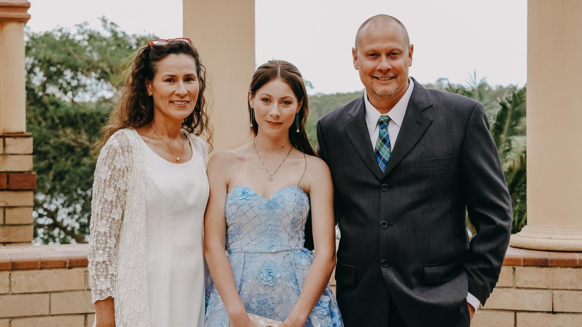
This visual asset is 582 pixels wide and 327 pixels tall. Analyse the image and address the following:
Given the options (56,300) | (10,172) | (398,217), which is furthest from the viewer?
(10,172)

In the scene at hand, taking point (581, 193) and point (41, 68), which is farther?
point (41, 68)

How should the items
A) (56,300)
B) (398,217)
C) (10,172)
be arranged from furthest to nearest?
(10,172) > (56,300) > (398,217)

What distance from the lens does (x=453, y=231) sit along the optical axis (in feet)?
9.20

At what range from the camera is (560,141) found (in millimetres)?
4910

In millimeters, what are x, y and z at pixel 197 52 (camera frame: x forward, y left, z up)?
(2994, 478, 569)

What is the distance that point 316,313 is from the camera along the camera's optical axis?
2832 millimetres

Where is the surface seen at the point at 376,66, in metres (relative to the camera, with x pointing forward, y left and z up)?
(2.82, -0.41, 0.47)

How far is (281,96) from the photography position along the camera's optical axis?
2.95 metres

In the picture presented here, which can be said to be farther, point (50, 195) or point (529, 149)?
point (50, 195)

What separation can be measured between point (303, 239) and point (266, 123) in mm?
614

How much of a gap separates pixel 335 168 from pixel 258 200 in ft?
1.41

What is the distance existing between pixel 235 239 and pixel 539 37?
343 centimetres

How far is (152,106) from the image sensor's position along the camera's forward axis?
2945 mm

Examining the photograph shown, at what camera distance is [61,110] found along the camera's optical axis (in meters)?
16.5

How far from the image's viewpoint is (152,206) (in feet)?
8.83

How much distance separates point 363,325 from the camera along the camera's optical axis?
286cm

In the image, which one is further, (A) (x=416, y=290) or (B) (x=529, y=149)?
(B) (x=529, y=149)

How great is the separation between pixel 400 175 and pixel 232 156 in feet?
2.87

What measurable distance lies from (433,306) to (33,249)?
3635mm

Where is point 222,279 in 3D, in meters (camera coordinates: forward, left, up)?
(2.78, 0.33, -0.55)

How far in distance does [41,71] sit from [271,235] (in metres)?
15.7

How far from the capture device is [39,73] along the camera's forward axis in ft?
54.7
